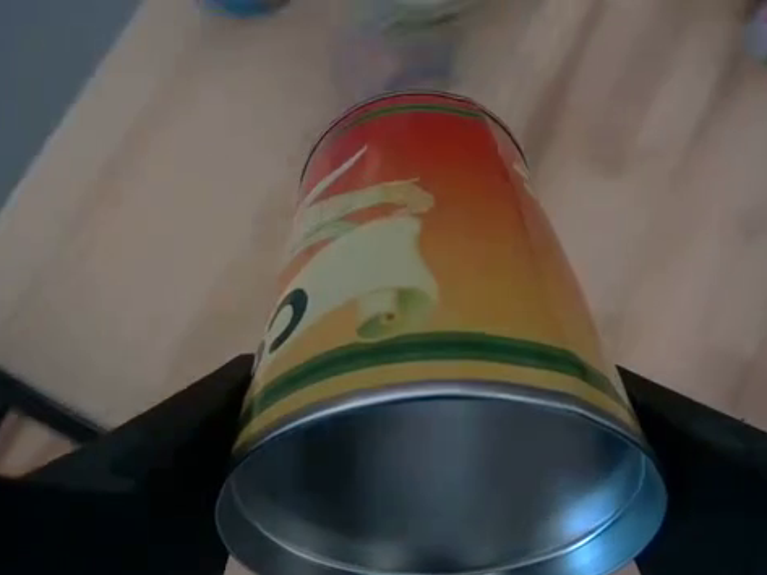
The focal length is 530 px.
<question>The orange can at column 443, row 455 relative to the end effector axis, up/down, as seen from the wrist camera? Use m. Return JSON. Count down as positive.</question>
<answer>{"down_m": 0.011}</answer>
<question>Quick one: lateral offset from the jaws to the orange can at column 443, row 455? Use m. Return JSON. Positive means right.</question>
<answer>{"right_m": 0.002}</answer>
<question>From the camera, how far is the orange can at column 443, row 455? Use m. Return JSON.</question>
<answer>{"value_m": 0.106}</answer>
